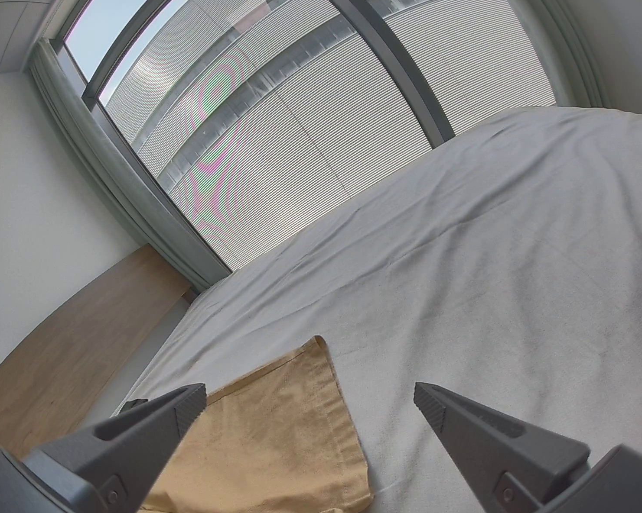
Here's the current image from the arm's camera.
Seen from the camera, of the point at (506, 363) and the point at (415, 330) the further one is the point at (415, 330).
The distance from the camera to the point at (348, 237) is 60.7 cm.
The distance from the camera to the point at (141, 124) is 102.1 cm.
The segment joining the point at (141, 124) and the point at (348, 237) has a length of 144.3 cm.
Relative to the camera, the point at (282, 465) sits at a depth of 17.0 cm.
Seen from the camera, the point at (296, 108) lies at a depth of 96.1 cm.
